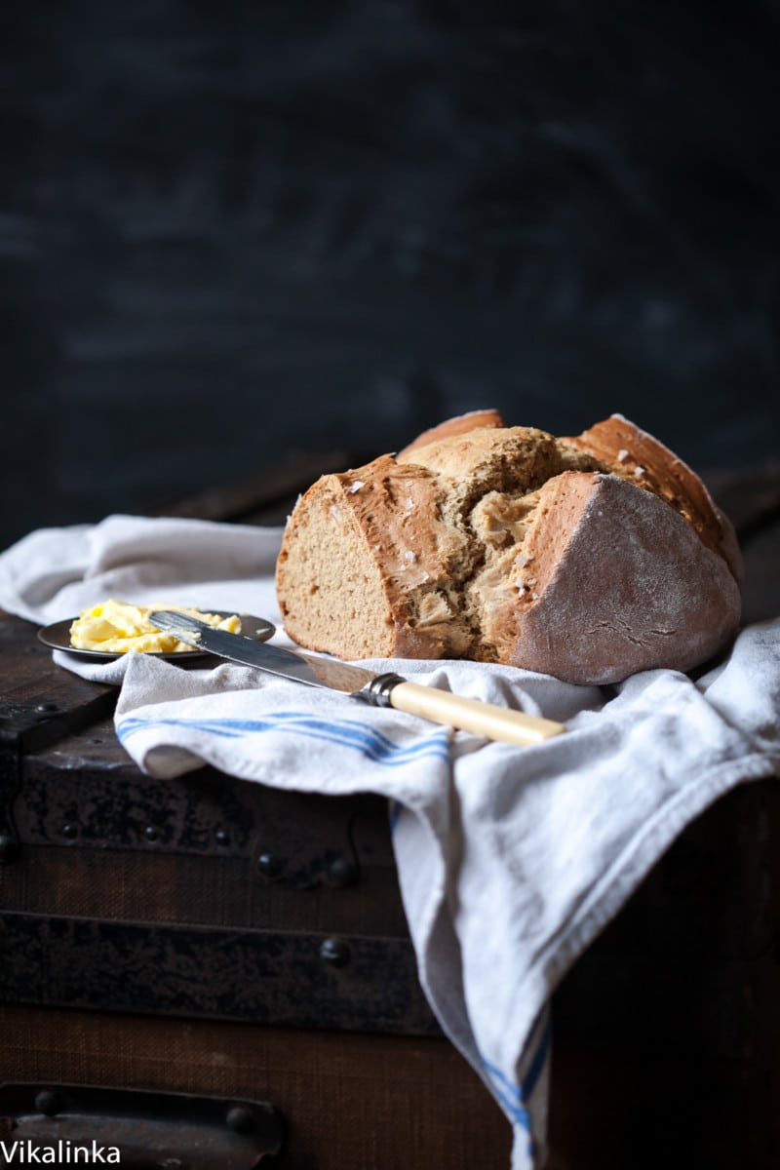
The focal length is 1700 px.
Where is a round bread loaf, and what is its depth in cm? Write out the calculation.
Pixel: (515, 555)
Edge pixels: (283, 551), (739, 558)
Size in the image = √((739 − 283)² + (558 − 551)²) = 456 px
Actual size ≈ 20.7 cm
Distance = focal length × actual size / size in the image = 1700 × 20.7 / 456 = 77.2 cm
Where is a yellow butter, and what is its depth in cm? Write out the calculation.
Pixel: (136, 628)
Edge pixels: (70, 630), (240, 626)
Size in the image = √((240 − 70)² + (630 − 626)²) = 170 px
Actual size ≈ 8.3 cm
Distance = focal length × actual size / size in the image = 1700 × 8.3 / 170 = 83.0 cm
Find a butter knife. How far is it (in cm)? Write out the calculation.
Pixel: (363, 683)
Edge pixels: (148, 616), (559, 732)
Size in the image = √((559 − 148)² + (732 − 616)²) = 427 px
Actual size ≈ 18.1 cm
Distance = focal length × actual size / size in the image = 1700 × 18.1 / 427 = 72.1 cm
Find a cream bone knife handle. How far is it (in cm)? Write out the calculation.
Pixel: (458, 712)
Edge pixels: (365, 688), (564, 730)
Size in the image = √((564 − 365)² + (730 − 688)²) = 203 px
Actual size ≈ 8.2 cm
Distance = focal length × actual size / size in the image = 1700 × 8.2 / 203 = 68.7 cm
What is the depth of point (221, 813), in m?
0.70
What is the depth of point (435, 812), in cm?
64.2
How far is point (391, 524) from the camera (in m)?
0.78
